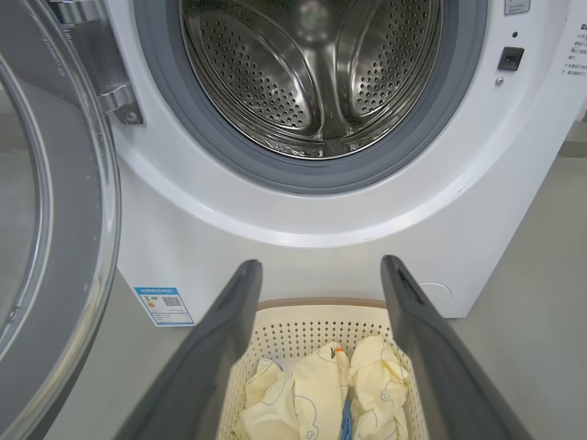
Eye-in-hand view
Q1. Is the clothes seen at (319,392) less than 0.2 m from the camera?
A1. no

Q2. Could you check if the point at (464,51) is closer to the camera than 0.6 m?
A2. yes

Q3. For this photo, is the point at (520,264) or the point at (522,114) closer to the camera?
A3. the point at (522,114)

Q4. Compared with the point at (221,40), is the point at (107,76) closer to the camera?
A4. yes

